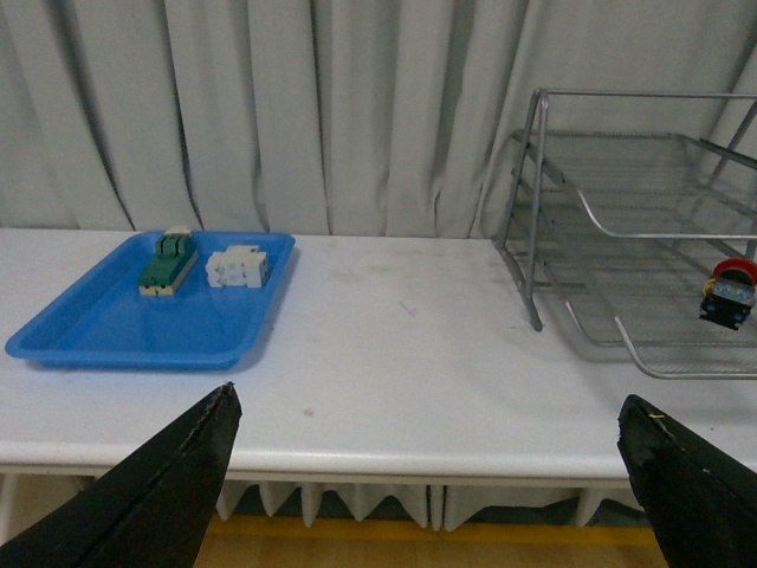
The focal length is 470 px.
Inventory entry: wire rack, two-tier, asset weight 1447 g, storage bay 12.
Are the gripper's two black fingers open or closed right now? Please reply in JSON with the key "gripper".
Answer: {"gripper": "open"}
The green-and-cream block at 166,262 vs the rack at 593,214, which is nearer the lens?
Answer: The rack.
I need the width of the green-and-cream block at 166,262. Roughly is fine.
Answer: 6 centimetres.
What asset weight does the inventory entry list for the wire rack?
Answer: The inventory entry lists an asset weight of 1447 g.
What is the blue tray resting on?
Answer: The blue tray is resting on the white table.
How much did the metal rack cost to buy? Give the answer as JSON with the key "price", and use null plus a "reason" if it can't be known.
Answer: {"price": null, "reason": "The photo doesn't show what the rack cost."}
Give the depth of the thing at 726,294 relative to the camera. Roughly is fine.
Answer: 43 centimetres.
